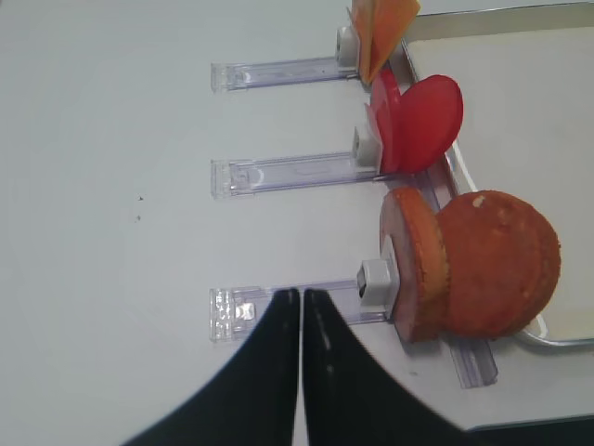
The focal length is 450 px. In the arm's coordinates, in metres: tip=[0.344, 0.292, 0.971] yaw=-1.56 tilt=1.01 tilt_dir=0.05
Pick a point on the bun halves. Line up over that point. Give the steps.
Bun halves: pixel (469, 265)
Going straight down, the gripper lands at: (322, 440)
Offset right in the picture ≈ 0.098 m
Offset up in the picture ≈ 0.089 m
Picture right, in the arm's axes = (cos(yaw), sin(yaw)) = (cos(-1.56), sin(-1.56)) = (0.011, -1.000)
Picture up, in the arm's axes = (-sin(yaw), cos(yaw)) = (1.000, 0.011)
Move = offset right · picture right + offset up · picture up = 0.098 · (0.011, -1.000) + 0.089 · (1.000, 0.011) = (0.090, -0.097) m
Target = tip + move = (0.344, 0.292) + (0.090, -0.097) = (0.434, 0.195) m
Distance to move = √(0.090² + (-0.097)²) = 0.132 m
Lined up to begin with (within 0.02 m)? 0.132 ≥ 0.02, so no
